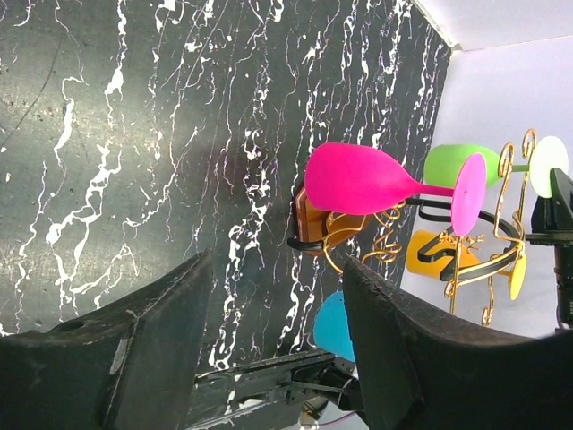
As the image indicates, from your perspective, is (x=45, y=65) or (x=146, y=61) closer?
(x=45, y=65)

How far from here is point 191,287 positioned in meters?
0.116

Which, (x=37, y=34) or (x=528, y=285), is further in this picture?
(x=528, y=285)

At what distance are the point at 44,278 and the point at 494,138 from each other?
882 mm

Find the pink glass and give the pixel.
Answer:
[368,179]

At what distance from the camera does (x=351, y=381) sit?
63.9 centimetres

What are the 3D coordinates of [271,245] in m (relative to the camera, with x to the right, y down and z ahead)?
(-0.013, 0.044, 0.540)

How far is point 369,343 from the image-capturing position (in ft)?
0.338

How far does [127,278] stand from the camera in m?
0.395

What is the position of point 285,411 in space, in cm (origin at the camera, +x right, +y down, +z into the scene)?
(0.9, 35.1, 63.1)

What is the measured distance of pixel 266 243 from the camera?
0.532m

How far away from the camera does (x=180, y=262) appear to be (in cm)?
43.7

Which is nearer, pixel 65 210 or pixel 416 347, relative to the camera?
pixel 416 347

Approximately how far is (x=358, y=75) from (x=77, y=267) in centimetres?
52.4

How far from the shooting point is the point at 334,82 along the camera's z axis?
573mm

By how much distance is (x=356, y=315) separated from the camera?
0.119 metres

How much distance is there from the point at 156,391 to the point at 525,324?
821 mm

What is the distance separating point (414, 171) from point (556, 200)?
38.2 cm
